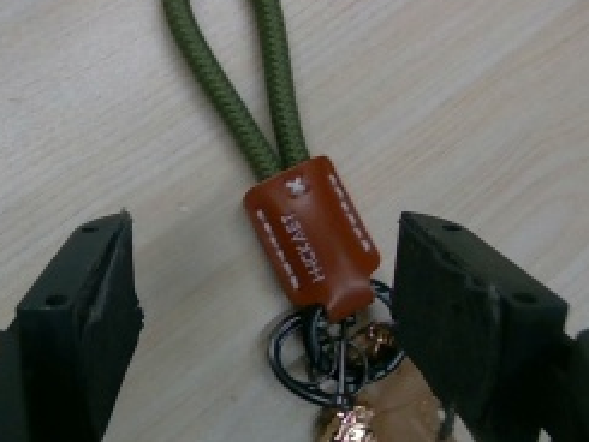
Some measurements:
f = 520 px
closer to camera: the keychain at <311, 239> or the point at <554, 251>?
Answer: keychain at <311, 239>
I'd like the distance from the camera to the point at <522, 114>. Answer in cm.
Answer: 16.0
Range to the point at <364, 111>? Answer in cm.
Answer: 14.5
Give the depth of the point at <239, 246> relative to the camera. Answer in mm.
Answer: 133
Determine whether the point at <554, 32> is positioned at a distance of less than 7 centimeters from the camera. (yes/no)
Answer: no
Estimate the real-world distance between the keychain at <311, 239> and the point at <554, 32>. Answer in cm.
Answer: 10.1
